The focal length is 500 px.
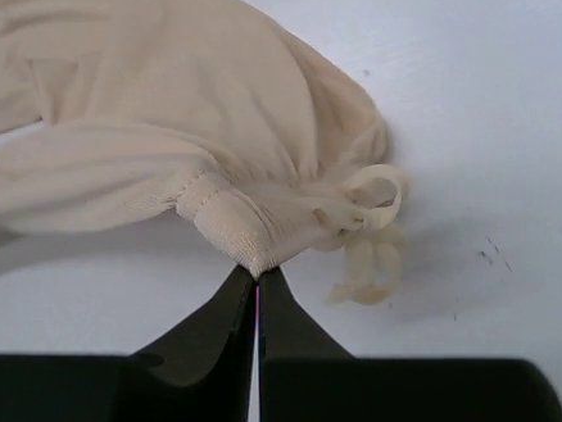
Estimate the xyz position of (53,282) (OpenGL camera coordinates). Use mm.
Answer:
(-233, -73, -511)

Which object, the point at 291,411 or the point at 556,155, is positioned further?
the point at 556,155

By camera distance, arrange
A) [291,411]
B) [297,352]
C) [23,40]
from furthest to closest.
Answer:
[23,40] > [297,352] > [291,411]

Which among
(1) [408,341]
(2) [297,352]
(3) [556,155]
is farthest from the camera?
(1) [408,341]

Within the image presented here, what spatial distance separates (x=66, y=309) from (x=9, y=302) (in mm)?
73

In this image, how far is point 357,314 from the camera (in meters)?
0.43

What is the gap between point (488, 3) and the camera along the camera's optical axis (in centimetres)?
39.3

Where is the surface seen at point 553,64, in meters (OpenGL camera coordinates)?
(0.210, 0.112, -0.382)

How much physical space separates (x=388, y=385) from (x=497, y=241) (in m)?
0.40

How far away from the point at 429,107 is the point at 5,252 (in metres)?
0.45

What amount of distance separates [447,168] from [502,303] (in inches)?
4.57

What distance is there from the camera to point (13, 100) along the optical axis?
51.1cm

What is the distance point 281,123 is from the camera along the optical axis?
0.38 m

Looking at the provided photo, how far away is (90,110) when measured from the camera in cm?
47.1

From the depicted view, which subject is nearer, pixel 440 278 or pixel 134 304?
pixel 440 278

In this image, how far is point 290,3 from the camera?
436 millimetres

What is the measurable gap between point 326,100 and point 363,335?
0.655 ft

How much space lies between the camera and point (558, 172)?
38.4 centimetres

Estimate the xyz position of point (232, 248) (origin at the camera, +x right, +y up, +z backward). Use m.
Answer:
(-0.013, -0.010, -0.133)

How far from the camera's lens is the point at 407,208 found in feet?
1.36

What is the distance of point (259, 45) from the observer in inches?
15.87

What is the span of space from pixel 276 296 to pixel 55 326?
1.563ft
